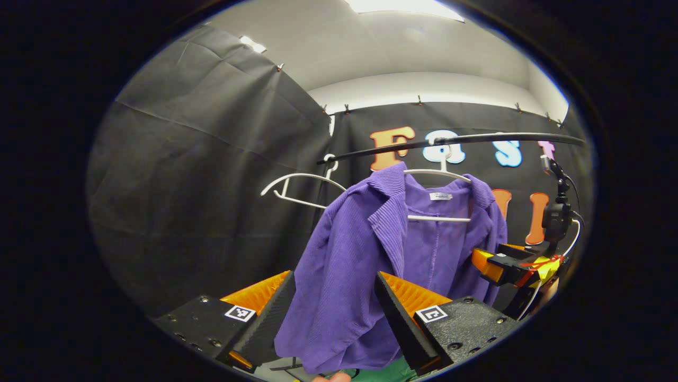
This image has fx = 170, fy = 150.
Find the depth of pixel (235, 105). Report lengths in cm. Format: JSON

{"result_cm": 51.2}

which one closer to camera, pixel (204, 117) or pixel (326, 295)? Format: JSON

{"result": "pixel (326, 295)"}

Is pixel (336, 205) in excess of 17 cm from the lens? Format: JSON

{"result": true}

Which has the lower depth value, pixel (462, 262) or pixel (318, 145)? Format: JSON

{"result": "pixel (462, 262)"}

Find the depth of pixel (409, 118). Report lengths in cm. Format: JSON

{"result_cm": 84.5}

